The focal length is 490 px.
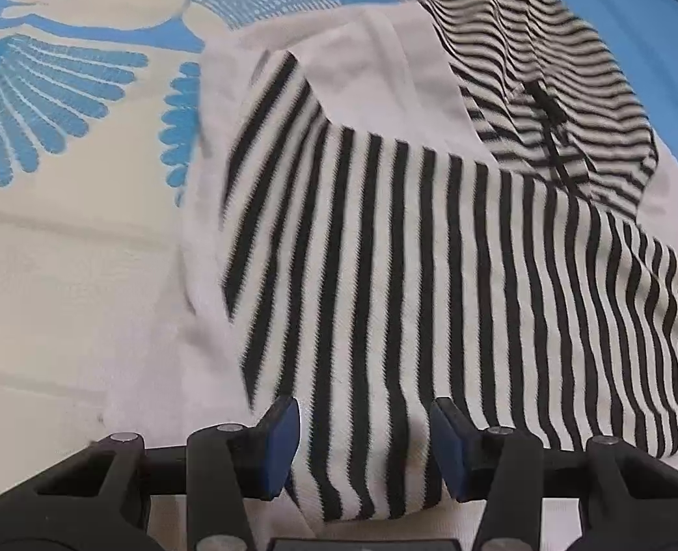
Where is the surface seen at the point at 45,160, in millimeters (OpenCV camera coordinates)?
(-152, -60, 212)

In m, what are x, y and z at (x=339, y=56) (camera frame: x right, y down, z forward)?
(-0.001, -0.134, 0.275)

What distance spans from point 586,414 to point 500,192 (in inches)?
5.23

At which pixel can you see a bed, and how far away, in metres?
(21, 298), 0.181 metres

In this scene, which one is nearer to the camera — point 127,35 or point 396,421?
point 396,421

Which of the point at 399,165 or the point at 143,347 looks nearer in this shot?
the point at 143,347

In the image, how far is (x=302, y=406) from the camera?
0.184 metres

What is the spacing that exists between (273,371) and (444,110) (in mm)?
196

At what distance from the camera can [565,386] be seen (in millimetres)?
221

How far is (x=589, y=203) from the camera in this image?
283mm

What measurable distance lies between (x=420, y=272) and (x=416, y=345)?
37mm

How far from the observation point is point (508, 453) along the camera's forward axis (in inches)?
3.38

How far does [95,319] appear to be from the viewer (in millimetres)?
187

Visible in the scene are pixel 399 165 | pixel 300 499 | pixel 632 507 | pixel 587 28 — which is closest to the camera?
pixel 632 507

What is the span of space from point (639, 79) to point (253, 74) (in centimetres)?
42.1

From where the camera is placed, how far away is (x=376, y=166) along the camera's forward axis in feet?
0.820

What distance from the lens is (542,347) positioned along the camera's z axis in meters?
0.228

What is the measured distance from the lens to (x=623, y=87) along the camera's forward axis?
35.3 cm
